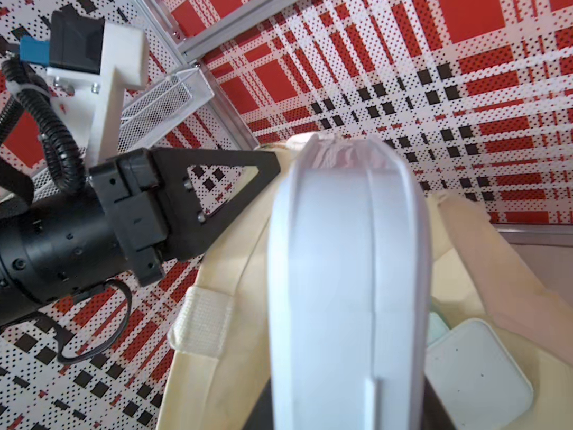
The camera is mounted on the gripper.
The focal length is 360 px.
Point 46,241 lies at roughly 216 mm from the camera.
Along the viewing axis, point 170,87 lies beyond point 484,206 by 100 mm.
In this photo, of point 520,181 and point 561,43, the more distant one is point 520,181.
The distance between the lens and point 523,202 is 543 mm.
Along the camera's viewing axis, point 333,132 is 681 mm out.
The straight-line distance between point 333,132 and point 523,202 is 358 mm.
